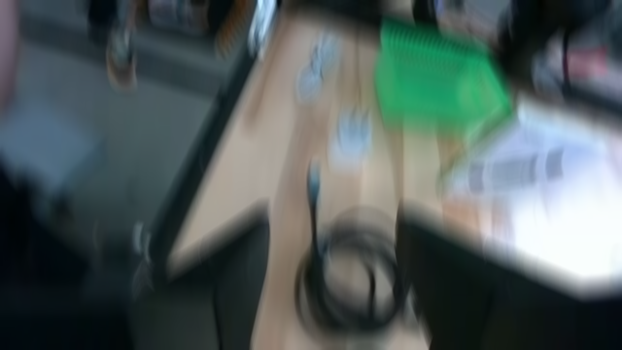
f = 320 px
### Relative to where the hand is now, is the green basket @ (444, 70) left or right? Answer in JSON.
{"estimate": "right"}

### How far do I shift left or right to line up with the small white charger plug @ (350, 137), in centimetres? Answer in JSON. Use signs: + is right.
{"right_cm": 2.7}

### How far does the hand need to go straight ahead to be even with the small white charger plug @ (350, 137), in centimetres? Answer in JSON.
{"estimate_cm": 18.8}

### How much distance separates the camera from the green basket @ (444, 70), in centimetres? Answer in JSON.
{"estimate_cm": 41.8}

